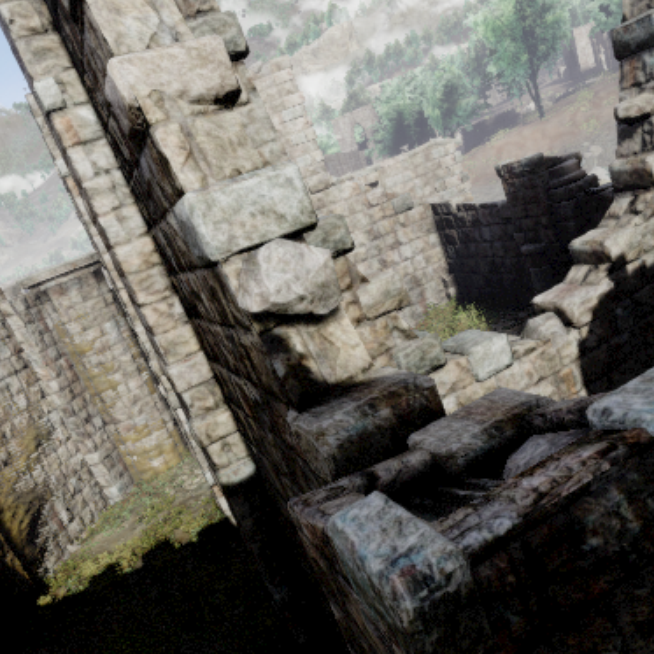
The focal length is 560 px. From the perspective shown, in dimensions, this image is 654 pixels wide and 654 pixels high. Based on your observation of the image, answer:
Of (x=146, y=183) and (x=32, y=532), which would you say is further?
(x=32, y=532)

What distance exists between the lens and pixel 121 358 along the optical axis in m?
14.8

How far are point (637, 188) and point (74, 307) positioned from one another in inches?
493

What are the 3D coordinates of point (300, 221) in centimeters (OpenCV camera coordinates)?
(-17, -67, 365)

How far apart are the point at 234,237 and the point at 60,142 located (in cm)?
337

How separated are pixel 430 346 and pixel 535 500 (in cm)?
598

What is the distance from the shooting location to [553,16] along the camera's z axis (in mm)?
53962

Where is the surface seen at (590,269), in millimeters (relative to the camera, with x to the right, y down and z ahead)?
(4085, -876, 8869)

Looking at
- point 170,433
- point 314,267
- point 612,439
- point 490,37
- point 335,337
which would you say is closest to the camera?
point 612,439

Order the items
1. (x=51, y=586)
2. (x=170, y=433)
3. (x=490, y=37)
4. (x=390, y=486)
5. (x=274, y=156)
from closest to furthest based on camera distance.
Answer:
(x=390, y=486)
(x=274, y=156)
(x=51, y=586)
(x=170, y=433)
(x=490, y=37)

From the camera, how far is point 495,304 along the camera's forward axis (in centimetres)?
1629

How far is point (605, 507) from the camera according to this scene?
1537mm

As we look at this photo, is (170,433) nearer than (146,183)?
No

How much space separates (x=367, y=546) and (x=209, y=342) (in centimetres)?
408

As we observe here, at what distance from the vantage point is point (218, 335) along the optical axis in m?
4.71

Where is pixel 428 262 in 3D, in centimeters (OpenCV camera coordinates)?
(324, -203, 1815)

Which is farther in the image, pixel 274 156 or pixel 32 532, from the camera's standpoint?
pixel 32 532

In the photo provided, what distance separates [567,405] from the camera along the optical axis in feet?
7.79

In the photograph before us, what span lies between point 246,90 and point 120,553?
10.1 meters

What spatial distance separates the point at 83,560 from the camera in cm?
1193

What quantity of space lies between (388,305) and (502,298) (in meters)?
10.4

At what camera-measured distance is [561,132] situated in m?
52.8

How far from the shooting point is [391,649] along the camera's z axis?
1.76 metres
